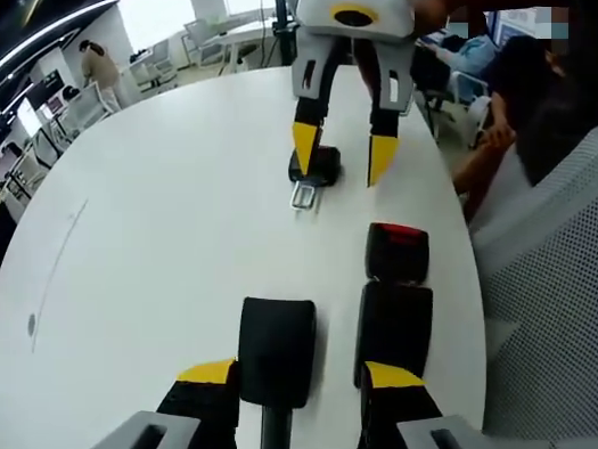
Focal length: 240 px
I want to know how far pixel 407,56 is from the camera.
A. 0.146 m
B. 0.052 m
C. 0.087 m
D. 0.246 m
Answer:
A
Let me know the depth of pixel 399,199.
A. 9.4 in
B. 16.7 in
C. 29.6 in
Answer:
A
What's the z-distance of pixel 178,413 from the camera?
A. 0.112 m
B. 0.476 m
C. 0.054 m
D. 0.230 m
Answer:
C
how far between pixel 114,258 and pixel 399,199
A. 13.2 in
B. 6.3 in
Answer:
A
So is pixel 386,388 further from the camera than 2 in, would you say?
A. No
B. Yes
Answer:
B
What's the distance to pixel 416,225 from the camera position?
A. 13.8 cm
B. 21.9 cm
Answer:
B
